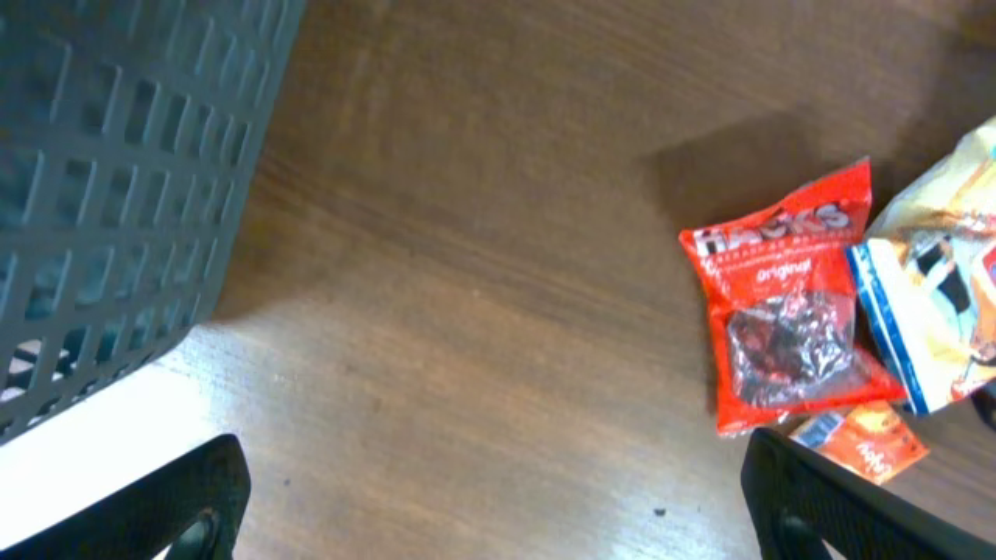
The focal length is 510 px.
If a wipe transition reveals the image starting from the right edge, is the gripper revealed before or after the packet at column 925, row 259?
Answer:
After
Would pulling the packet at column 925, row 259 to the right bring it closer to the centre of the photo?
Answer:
No
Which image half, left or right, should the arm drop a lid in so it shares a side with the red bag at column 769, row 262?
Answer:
Right
